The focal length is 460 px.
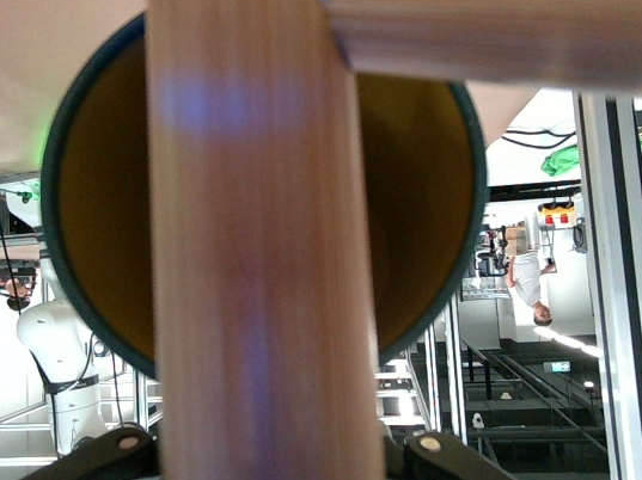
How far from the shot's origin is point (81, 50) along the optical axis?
1.659 feet

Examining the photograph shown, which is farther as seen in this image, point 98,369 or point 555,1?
point 98,369

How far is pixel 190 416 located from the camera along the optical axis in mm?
72

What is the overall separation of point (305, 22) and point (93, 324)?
0.260 feet

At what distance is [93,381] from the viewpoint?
3.522 feet

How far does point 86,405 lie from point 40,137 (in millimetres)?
613

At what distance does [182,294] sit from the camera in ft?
0.232

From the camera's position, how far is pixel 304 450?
2.78 inches

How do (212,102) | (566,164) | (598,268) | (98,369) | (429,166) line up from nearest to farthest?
(212,102) → (429,166) → (598,268) → (98,369) → (566,164)

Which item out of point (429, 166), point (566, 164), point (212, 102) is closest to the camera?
point (212, 102)

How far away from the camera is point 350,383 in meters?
0.073

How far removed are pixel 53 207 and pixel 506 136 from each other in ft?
3.257

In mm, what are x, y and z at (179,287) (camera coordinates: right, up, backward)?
(-22, -7, -71)

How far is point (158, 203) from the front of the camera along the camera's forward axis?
2.80 inches

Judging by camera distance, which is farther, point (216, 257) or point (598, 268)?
point (598, 268)

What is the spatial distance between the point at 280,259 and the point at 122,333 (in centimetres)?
5.5

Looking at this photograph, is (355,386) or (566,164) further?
(566,164)

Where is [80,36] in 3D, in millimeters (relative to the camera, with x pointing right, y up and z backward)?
(-251, 213, -478)

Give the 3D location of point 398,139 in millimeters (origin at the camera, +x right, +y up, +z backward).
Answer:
(22, 28, -130)

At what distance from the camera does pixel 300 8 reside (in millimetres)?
67

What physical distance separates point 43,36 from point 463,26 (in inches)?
21.20

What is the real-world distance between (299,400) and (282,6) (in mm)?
59

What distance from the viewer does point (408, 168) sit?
13.2 centimetres
